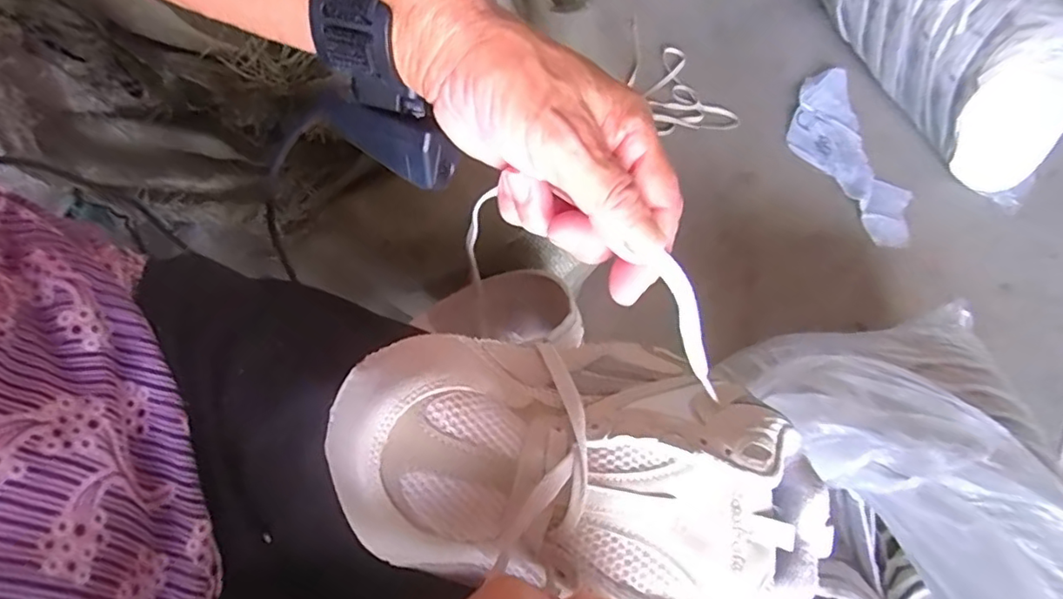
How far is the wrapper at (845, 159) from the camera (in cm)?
84.4
